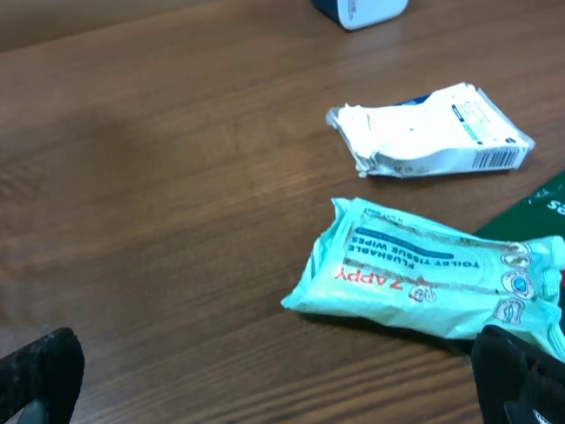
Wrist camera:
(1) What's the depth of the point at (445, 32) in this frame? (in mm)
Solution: 396mm
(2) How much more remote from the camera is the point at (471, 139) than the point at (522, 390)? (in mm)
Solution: 184mm
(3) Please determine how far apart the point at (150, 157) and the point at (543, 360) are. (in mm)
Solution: 296mm
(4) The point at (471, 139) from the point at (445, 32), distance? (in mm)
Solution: 199mm
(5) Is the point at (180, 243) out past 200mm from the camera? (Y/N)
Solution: Y
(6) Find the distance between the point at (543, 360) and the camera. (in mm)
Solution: 76mm
